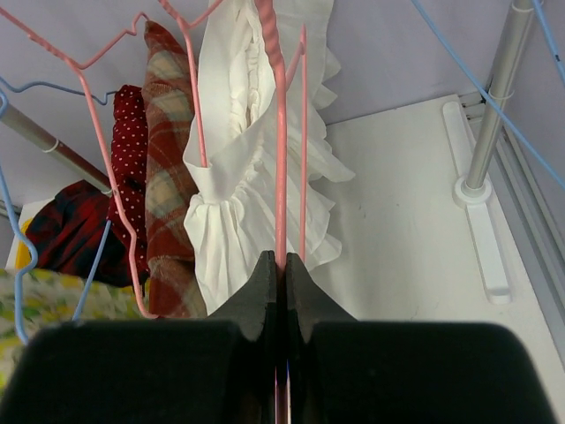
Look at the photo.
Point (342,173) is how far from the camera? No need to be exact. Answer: 21 inches
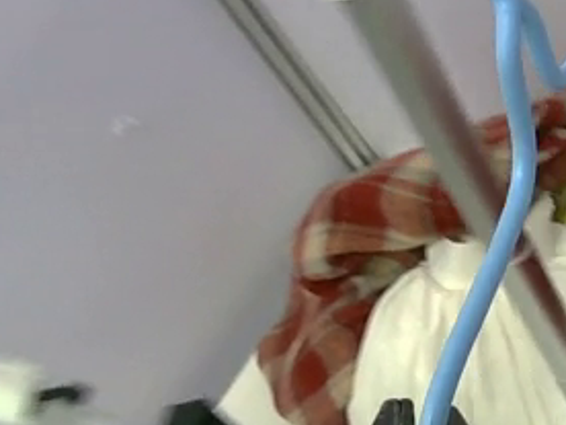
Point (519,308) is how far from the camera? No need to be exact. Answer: 15 inches
